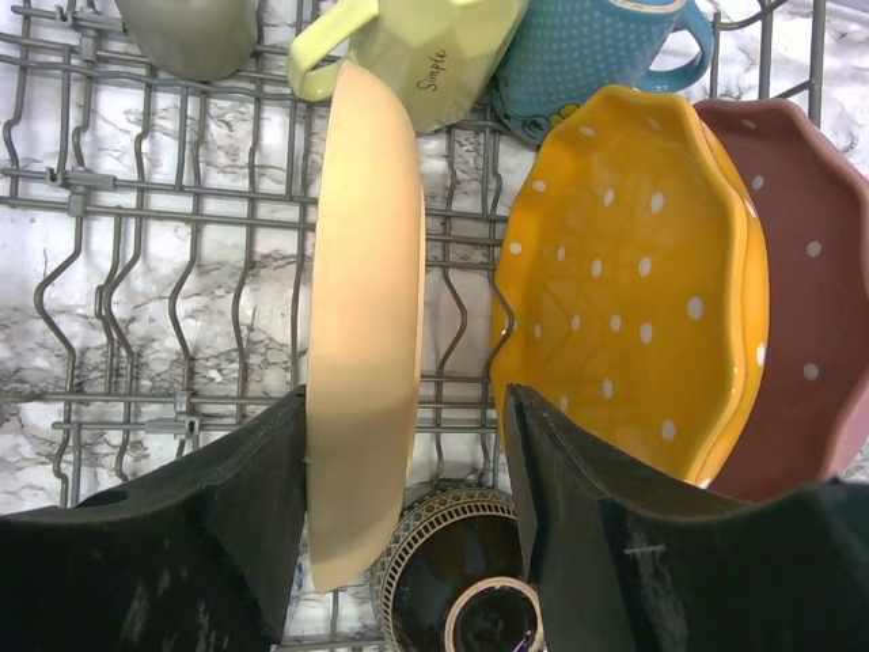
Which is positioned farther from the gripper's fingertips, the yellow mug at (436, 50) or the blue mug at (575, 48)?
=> blue mug
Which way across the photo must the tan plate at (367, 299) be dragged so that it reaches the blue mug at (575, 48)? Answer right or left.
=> right
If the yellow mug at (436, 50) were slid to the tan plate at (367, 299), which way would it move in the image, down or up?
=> down
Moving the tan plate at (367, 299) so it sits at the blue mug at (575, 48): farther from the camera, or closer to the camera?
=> farther
